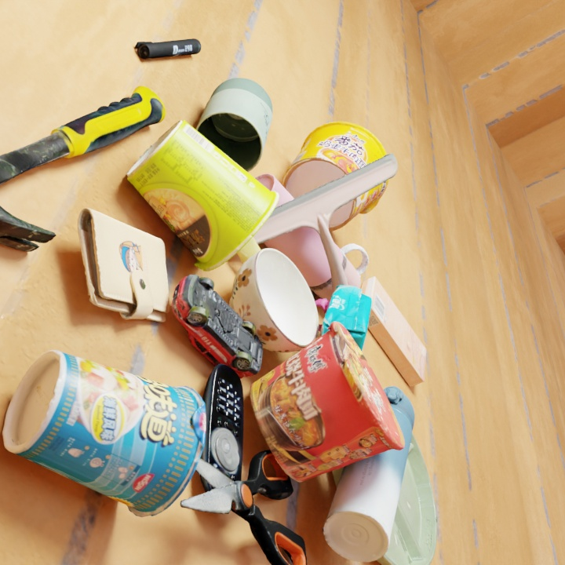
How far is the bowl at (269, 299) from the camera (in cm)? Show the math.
Edges: (243, 261), (309, 344)
Real span across the view ≈ 11.3 cm
Apparent span = √((309 − 243)² + (344 − 261)²) = 106 px
Focal length ≈ 720 px
Depth = focal length × real span / apparent span = 720 × 11.3 / 106 = 76.8 cm
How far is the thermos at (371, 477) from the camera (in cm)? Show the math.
Edges: (401, 390), (348, 559)
Real span across the view ≈ 18.9 cm
Apparent span = √((401 − 348)² + (559 − 390)²) = 177 px
Depth = focal length × real span / apparent span = 720 × 18.9 / 177 = 76.9 cm
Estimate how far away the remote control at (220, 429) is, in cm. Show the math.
Edges: (224, 365), (222, 473)
Real span across the view ≈ 9.7 cm
Apparent span = √((224 − 222)² + (473 − 365)²) = 108 px
Depth = focal length × real span / apparent span = 720 × 9.7 / 108 = 64.7 cm
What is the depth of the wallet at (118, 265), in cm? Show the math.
Edges: (82, 210), (163, 321)
Real span across the view ≈ 11.9 cm
Apparent span = √((163 − 82)² + (321 − 210)²) = 137 px
Depth = focal length × real span / apparent span = 720 × 11.9 / 137 = 62.5 cm
